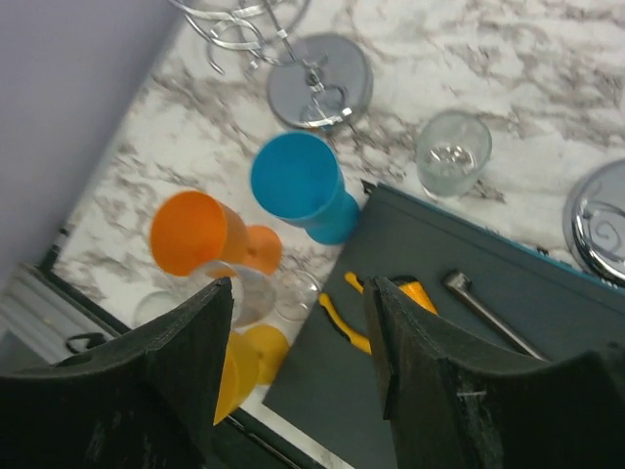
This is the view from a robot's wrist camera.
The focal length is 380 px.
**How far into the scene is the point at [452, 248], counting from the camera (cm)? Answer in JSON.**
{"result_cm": 41.3}

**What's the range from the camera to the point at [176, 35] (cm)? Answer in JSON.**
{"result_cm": 61.7}

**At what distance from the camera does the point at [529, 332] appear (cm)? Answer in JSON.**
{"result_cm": 38.1}

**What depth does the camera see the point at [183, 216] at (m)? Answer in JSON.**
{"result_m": 0.394}

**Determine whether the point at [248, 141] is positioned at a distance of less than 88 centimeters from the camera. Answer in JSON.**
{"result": true}

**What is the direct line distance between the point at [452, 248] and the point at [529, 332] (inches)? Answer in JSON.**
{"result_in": 4.4}

